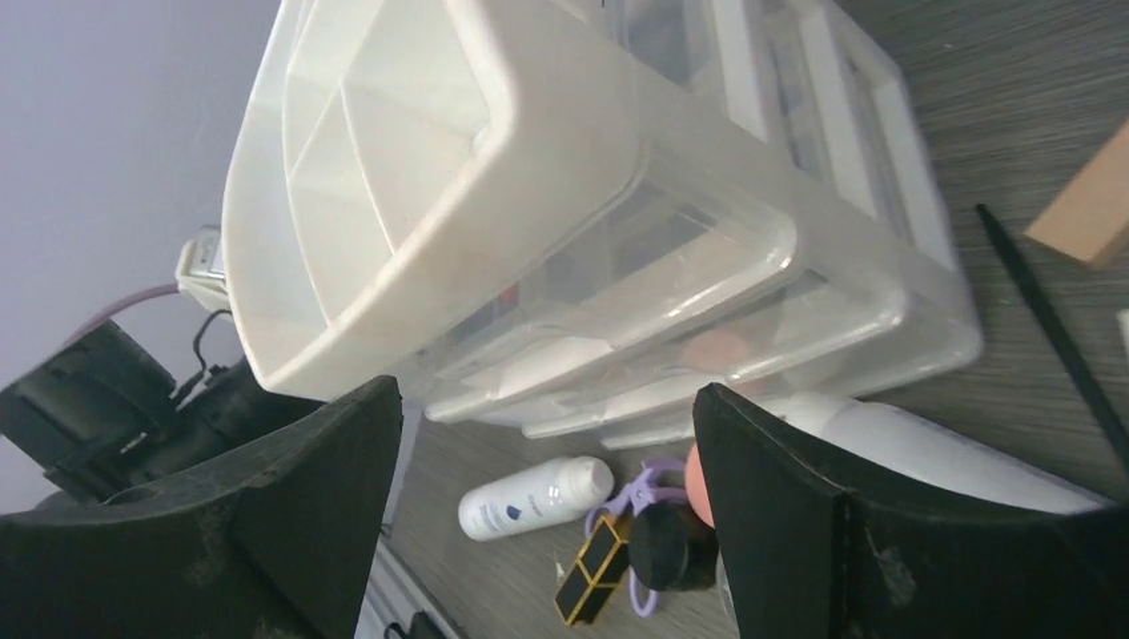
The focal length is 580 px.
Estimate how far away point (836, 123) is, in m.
0.22
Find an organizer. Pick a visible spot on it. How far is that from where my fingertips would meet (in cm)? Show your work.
Where the fingertips would meet: pixel (545, 396), depth ≈ 14.9 cm
Organizer: pixel (582, 207), depth ≈ 14.1 cm
Forward = object depth - fingertip depth = 14.1 - 14.9 = -0.8 cm
Right of the fingertips ≈ 0.9 cm
Down from the fingertips ≈ -4.7 cm
Distance = √(forward² + right² + down²) = √((-0.8)² + 0.9² + (-4.7)²) = 4.9 cm
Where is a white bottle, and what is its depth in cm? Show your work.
Location: (546, 495)
Opposite edges: (528, 468), (543, 526)
Apparent span = √((543 - 528)² + (526 - 468)²) = 60 px
Real span ≈ 4.1 cm
Distance = focal length × real span / apparent span = 580 × 4.1 / 60 = 39.6 cm
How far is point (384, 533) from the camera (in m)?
0.68
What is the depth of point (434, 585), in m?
0.56
